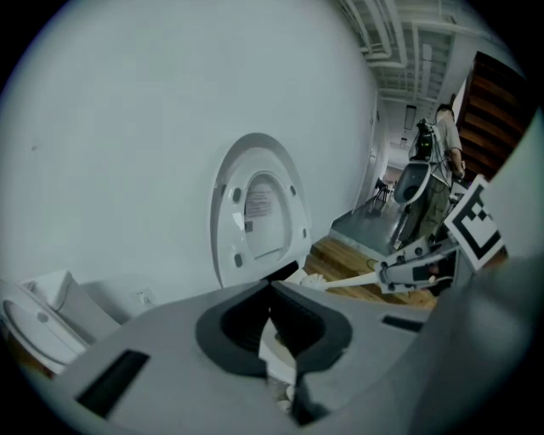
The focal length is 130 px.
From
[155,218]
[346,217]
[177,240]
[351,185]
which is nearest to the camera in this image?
[155,218]

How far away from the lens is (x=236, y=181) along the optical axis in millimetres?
339

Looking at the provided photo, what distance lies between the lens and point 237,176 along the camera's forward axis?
343 mm

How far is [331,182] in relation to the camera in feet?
3.31

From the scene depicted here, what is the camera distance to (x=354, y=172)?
53.25 inches

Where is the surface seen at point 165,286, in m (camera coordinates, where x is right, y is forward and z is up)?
(-0.434, 0.401, -0.285)

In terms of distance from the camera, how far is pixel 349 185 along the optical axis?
1.40 meters

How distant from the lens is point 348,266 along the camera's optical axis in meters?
1.00

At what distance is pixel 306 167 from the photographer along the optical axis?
70.4cm

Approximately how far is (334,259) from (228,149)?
118.3 cm

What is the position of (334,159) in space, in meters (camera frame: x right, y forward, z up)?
(0.496, 0.900, 0.459)

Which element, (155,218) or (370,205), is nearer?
(155,218)

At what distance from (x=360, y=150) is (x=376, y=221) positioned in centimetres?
127.1

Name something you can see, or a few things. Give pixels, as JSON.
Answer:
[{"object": "toilet brush", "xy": [354, 281]}]

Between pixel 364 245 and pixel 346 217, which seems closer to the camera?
pixel 364 245

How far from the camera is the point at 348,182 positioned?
1.33 meters

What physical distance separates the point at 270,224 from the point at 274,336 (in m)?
0.55

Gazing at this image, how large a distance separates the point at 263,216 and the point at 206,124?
14.01 inches
